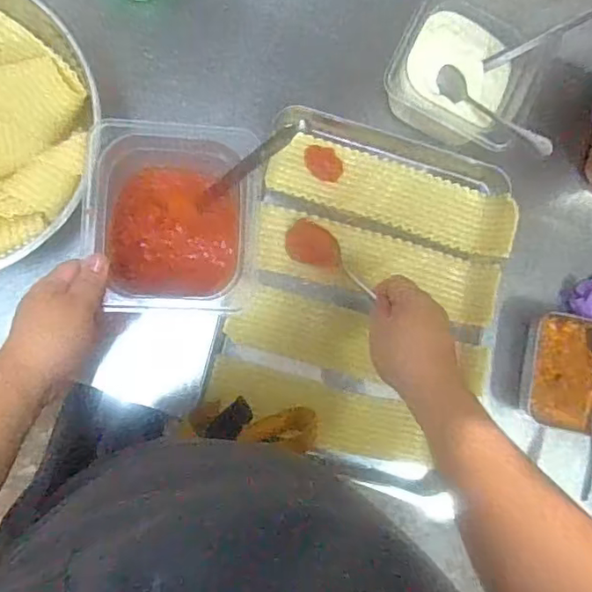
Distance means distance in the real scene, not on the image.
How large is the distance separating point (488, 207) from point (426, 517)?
0.365 meters

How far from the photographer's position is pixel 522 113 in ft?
2.117

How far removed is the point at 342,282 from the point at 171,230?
209 millimetres

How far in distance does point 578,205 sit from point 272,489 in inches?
23.33

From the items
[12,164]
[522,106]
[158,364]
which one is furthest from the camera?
[158,364]

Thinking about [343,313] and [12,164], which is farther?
[343,313]

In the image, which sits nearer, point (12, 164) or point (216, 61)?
point (12, 164)

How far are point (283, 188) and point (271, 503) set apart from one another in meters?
0.433

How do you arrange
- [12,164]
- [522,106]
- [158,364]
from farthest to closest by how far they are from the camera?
[158,364] > [522,106] > [12,164]

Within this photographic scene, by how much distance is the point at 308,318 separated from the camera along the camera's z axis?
0.676m

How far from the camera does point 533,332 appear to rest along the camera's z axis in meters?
0.712

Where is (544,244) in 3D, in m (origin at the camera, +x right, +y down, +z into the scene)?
(0.308, -0.066, 0.732)

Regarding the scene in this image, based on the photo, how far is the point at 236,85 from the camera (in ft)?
2.256

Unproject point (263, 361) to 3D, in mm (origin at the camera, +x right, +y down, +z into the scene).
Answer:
(-39, 75, 665)

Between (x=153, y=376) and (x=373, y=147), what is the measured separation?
0.422m

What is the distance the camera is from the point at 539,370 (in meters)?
0.701

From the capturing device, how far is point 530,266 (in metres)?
0.729

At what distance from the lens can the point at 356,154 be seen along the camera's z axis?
0.694 meters

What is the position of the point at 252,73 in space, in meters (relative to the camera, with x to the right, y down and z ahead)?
(-0.055, -0.275, 0.696)

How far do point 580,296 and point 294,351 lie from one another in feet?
1.202

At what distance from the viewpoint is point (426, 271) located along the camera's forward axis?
2.332 feet

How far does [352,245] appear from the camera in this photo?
0.694 metres
